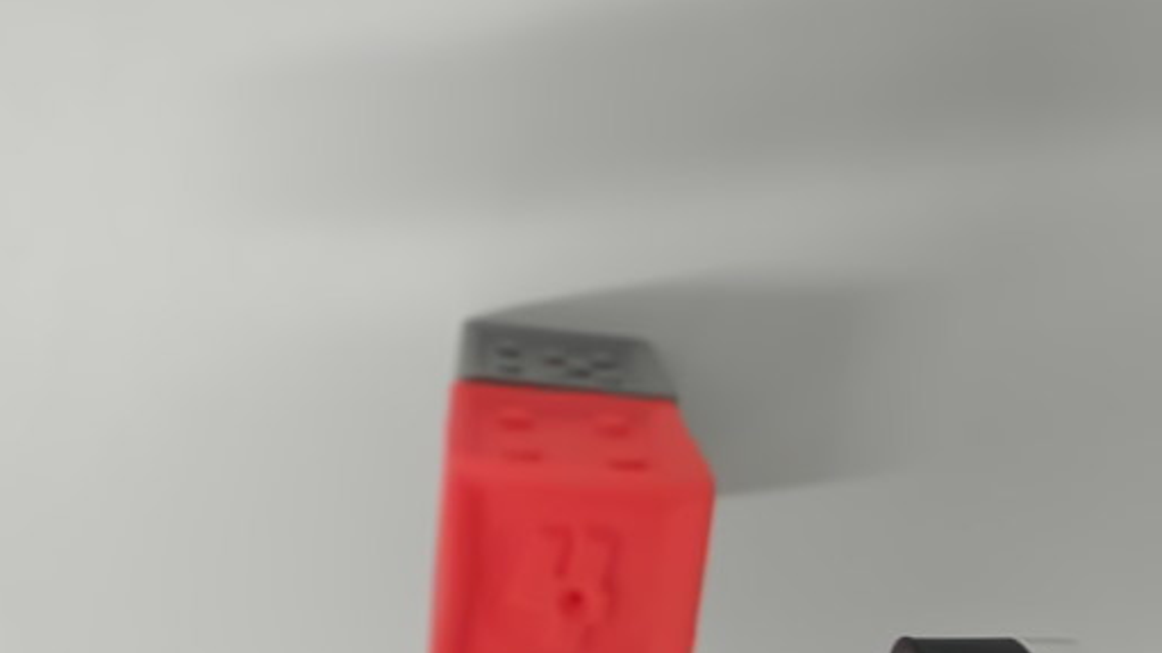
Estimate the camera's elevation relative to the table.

12.6 in

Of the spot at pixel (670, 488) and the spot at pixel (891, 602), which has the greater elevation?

The spot at pixel (670, 488)

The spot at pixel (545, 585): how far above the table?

4.1 in

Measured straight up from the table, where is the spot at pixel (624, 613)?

4.1 in

